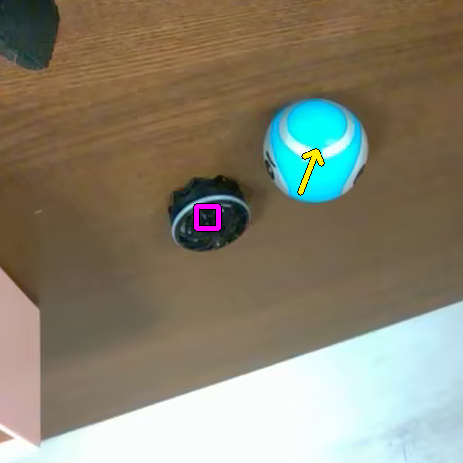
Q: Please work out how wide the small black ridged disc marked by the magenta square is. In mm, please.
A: 52
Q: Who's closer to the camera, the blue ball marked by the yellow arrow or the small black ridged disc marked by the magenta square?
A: blue ball
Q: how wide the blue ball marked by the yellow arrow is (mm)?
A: 58
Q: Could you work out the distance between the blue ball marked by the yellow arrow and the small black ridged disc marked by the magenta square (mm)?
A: 92
